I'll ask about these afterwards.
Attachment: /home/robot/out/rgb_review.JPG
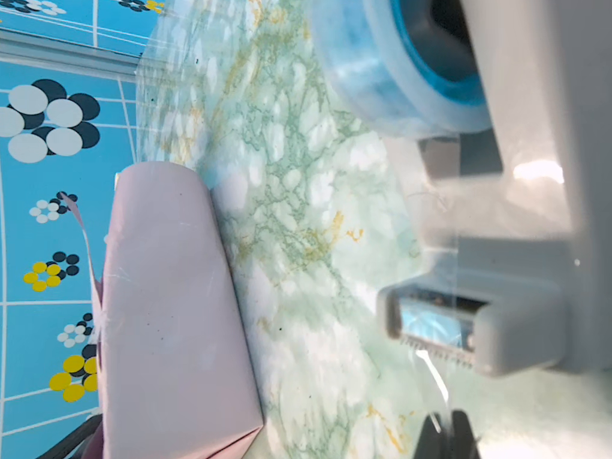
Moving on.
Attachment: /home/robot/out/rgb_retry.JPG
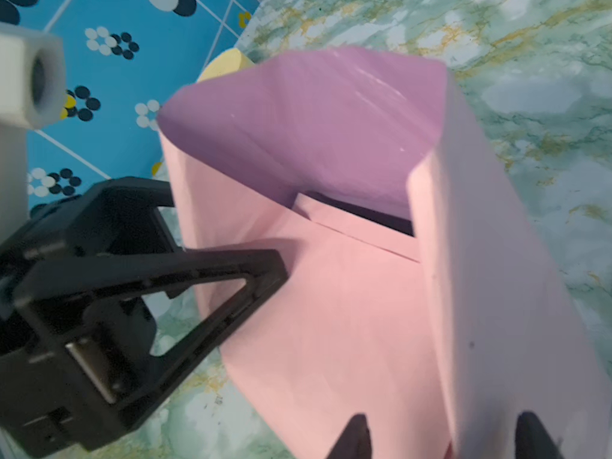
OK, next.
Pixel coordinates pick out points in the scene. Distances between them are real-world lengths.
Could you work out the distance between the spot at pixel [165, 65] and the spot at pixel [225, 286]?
about 653 mm
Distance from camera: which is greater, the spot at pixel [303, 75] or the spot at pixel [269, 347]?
the spot at pixel [269, 347]
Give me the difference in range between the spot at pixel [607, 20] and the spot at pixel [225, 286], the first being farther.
about 57 mm
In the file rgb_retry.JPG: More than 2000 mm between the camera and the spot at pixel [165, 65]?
no
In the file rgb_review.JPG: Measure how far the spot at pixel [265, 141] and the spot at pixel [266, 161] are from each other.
about 12 mm
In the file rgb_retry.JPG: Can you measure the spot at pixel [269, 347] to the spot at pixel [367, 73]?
about 115 mm
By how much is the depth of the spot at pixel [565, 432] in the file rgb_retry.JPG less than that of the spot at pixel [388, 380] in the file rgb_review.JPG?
45 mm
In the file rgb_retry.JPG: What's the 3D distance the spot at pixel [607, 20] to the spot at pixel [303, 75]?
about 283 mm
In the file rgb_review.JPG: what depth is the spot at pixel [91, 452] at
about 269 mm
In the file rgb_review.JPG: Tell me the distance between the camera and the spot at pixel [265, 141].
about 279 mm
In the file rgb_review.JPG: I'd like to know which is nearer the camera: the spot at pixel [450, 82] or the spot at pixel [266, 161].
the spot at pixel [450, 82]
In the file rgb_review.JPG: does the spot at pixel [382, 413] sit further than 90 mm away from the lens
yes
